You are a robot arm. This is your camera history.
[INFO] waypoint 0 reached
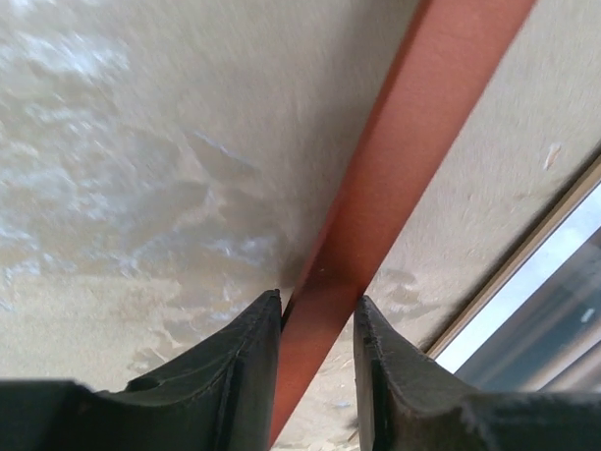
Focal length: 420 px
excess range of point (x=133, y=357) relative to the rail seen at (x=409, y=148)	78 mm
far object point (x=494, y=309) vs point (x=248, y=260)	point (x=494, y=309)
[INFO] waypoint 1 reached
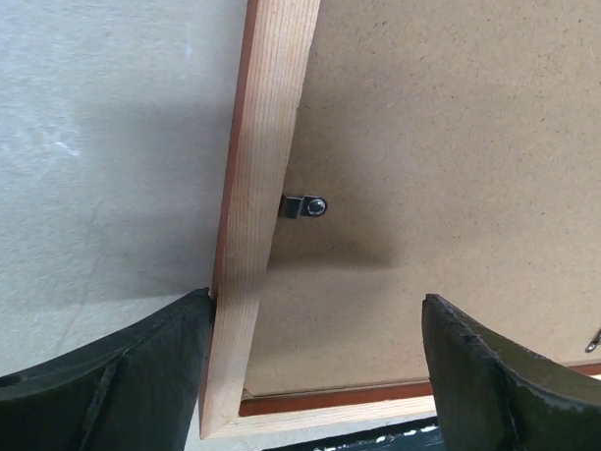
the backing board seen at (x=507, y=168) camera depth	153 mm
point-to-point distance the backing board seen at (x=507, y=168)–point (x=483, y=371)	96 mm
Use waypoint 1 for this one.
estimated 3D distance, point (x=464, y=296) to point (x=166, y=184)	135 mm
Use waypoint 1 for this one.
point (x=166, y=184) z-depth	134 mm
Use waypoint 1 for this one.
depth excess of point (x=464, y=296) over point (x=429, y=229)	25 mm
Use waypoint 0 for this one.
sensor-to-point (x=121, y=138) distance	114 mm
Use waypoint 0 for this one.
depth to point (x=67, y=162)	118 mm
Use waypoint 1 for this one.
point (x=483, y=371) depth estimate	83 mm
